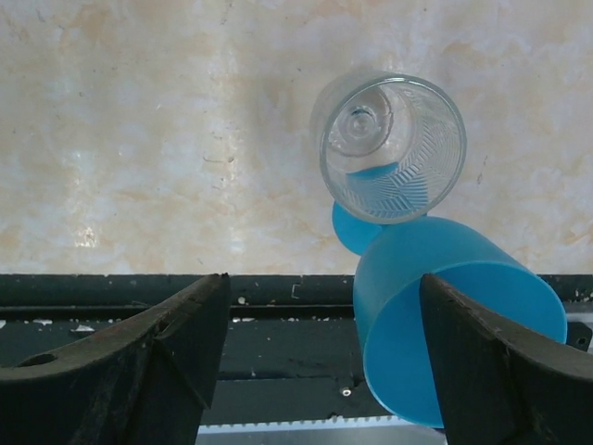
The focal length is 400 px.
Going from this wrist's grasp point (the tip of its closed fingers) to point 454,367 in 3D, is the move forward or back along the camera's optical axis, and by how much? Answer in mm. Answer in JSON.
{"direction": "back", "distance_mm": 46}

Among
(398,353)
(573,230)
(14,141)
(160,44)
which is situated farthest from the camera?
(573,230)

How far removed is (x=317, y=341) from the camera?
0.351m

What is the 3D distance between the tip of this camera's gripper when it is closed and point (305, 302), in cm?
20.5

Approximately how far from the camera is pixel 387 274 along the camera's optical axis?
16.1 cm

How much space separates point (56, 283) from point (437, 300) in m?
0.313

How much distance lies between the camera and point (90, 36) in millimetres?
260

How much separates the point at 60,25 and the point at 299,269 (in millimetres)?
227

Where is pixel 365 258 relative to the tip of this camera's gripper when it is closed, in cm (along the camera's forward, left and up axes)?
(4.5, -2.5, 0.4)

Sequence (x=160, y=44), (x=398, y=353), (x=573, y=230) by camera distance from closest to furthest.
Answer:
(x=398, y=353) → (x=160, y=44) → (x=573, y=230)

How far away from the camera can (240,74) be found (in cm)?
26.9

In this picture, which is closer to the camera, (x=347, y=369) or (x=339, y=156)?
(x=339, y=156)

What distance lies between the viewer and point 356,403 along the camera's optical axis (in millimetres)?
374

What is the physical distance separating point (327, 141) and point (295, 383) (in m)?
0.263

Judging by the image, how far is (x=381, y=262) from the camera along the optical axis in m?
0.174

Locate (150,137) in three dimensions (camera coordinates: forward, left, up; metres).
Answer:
(0.284, 0.099, 0.058)

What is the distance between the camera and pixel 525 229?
1.040 feet

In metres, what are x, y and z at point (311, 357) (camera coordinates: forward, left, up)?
(0.356, -0.014, -0.120)

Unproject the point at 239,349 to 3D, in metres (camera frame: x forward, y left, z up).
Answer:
(0.352, 0.048, -0.110)

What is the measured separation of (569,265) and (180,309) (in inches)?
13.90

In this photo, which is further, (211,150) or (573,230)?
(573,230)

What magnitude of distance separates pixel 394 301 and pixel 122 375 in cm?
9.9

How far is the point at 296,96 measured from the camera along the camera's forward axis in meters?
0.275

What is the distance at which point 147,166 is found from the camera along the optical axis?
0.292 meters

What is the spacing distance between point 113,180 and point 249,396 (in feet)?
0.718

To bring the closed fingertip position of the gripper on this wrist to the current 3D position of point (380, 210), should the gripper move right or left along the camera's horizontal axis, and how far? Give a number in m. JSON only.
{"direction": "right", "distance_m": 0.031}

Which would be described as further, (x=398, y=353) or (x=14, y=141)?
(x=14, y=141)
